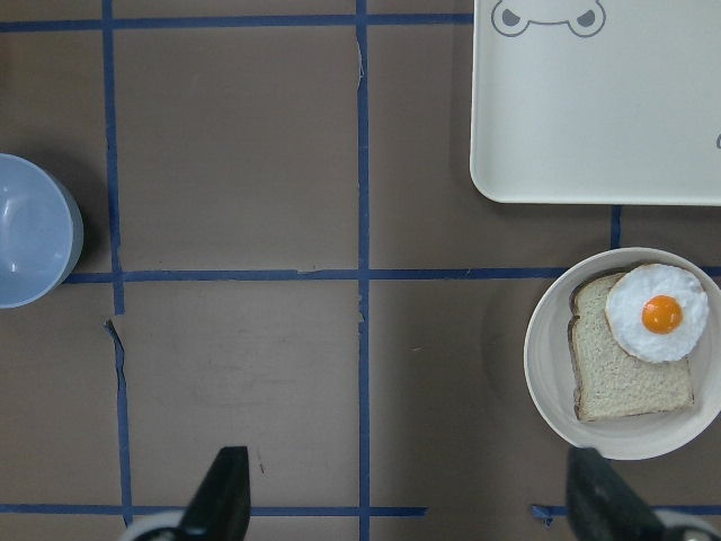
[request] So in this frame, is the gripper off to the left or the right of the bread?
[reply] left
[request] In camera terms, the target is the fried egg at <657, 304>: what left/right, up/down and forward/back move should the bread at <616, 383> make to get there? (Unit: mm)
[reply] right by 29 mm; up by 75 mm; back by 16 mm
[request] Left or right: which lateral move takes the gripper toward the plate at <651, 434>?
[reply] right
